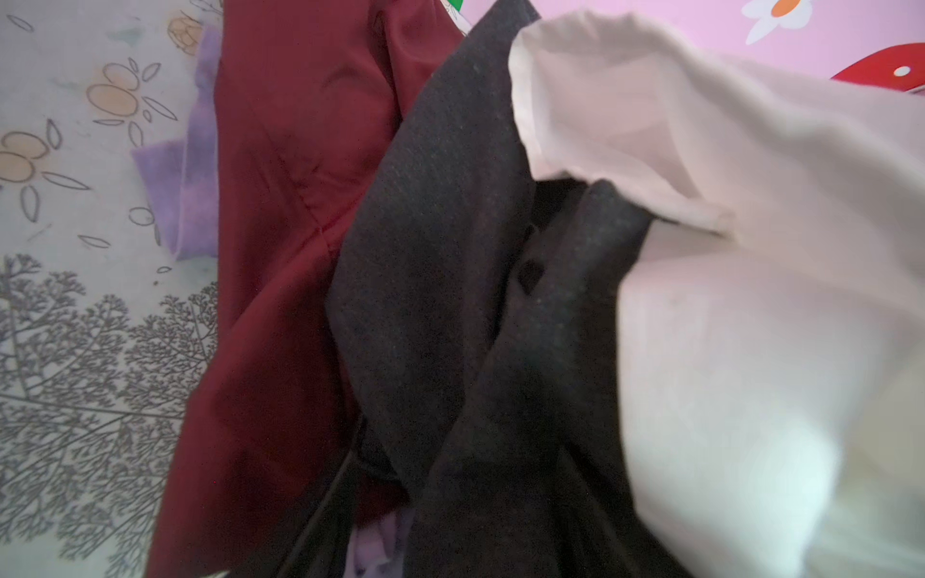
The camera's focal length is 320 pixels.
Query: Retreating from the lavender garment @ [178, 167]: gripper down or up in the image?
Result: Down
Query: Answer left or right: which side of the hand is the cloth @ [313, 103] on in the photo?
Result: Left
Query: Which side of the jaws is the lavender garment @ [178, 167] on in the picture, left or right?
Result: Left
Query: Does 5 cm of forward motion overshoot the lavender garment @ [178, 167], in terms of where the gripper's fingertips end up? (Y/N)
Result: N
